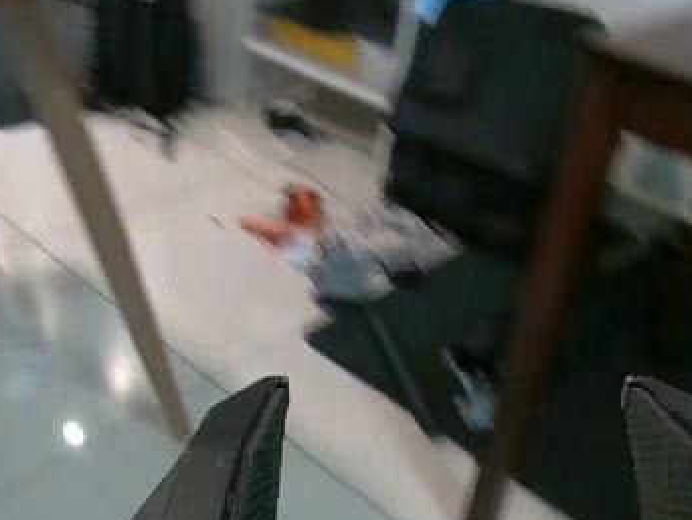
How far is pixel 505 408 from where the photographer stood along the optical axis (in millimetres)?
892

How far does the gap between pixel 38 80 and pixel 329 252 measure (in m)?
0.768

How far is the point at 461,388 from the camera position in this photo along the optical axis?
124.8 centimetres

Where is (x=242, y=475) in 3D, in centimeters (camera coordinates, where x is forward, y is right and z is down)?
(8.3, -1.1, 2.2)

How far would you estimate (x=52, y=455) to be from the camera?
1087mm

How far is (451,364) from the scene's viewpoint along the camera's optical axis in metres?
1.199

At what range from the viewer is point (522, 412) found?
88.4 cm

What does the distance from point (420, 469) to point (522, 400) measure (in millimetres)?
308

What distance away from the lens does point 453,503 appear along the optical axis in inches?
42.67

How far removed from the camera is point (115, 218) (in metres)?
0.938

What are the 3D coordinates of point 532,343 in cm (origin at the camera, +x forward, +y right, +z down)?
(83.6, 19.7, 8.7)

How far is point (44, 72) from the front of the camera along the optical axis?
841mm

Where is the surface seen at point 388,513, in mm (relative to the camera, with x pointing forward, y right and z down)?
(1060, 57, 338)

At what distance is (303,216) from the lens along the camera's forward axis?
1646 millimetres
